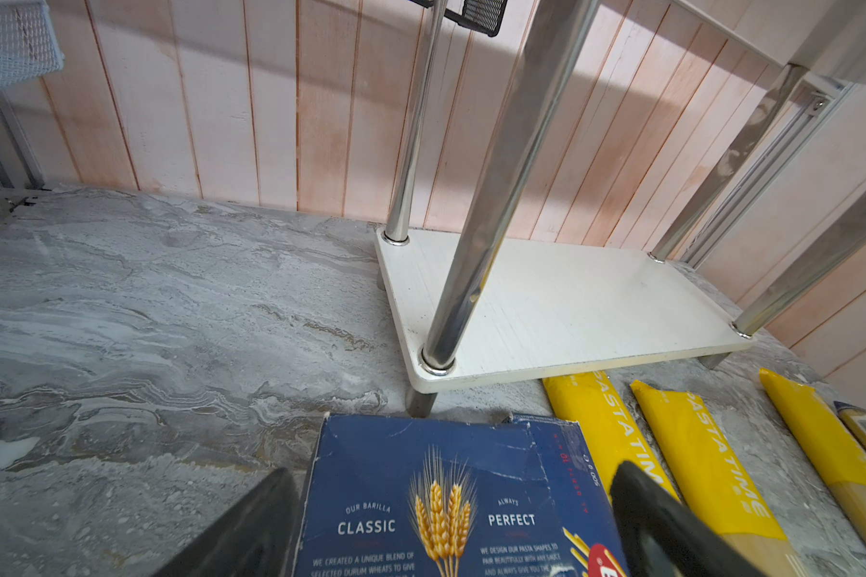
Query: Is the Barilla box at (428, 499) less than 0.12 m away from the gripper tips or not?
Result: Yes
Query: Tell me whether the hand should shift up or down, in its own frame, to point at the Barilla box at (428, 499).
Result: Down
